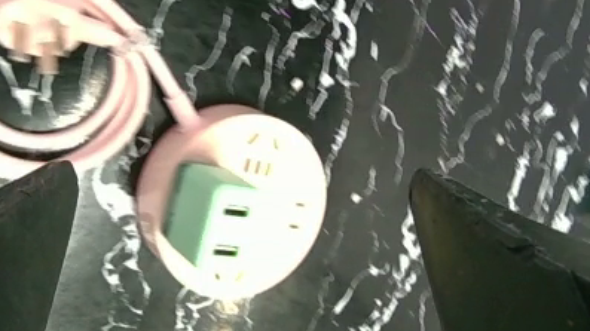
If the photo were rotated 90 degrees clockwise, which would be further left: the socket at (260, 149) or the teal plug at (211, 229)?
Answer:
The teal plug
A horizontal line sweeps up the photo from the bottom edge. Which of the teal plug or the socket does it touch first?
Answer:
The teal plug
